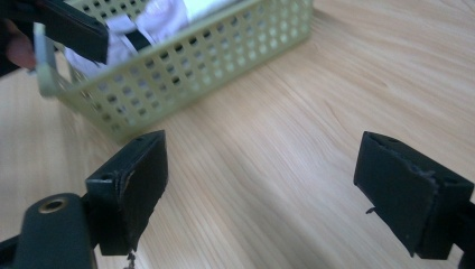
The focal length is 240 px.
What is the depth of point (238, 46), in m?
0.259
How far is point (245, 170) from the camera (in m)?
0.213
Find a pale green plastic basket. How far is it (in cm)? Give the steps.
Position in the image: (180, 68)
Edges: (40, 87), (263, 61)
Size in pixels = sqrt((263 - 40)**2 + (87 - 61)**2) = 225 px
Actual size ~ 21.3 cm
Distance = focal length * actual size / size in pixels = 240 * 21.3 / 225 = 22.7 cm
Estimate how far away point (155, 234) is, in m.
0.193
